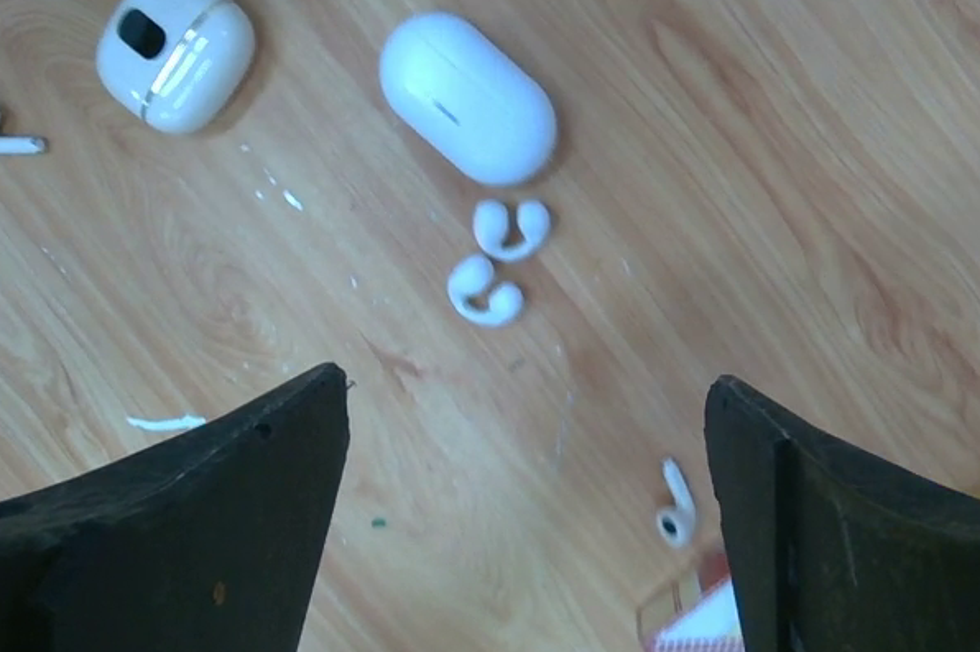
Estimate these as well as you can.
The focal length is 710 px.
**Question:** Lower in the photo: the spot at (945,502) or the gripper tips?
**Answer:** The spot at (945,502).

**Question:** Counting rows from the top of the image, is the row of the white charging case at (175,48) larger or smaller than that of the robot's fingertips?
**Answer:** Smaller.

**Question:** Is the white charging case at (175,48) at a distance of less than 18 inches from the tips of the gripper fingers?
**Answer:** Yep.

